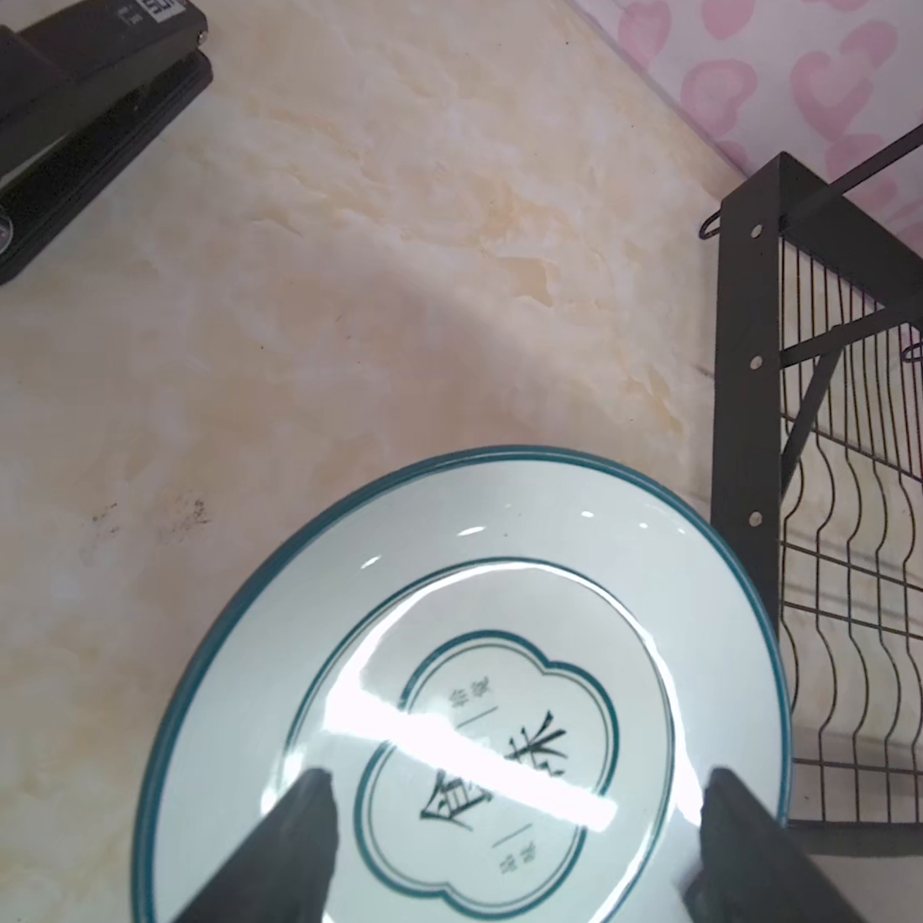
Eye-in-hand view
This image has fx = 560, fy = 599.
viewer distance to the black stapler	18.8 cm
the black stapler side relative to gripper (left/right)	left
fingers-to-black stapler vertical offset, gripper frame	up by 10.3 cm
